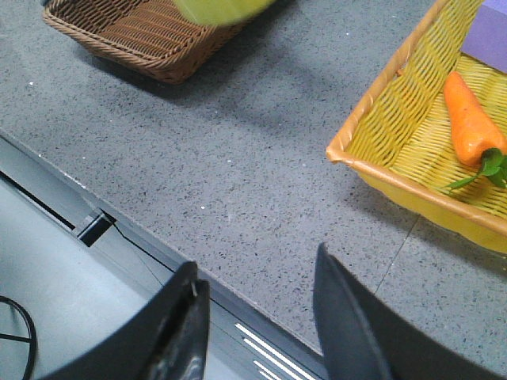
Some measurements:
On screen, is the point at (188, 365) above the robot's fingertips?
Nope
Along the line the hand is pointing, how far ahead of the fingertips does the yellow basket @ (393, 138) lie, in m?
Around 0.264 m
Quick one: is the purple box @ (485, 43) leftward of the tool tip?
Nope
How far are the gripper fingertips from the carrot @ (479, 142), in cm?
Around 29.6 cm
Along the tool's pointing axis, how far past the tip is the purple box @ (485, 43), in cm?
Around 36.1 cm
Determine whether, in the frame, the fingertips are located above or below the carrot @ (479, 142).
Below
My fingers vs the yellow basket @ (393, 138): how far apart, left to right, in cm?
12.9 cm to the right
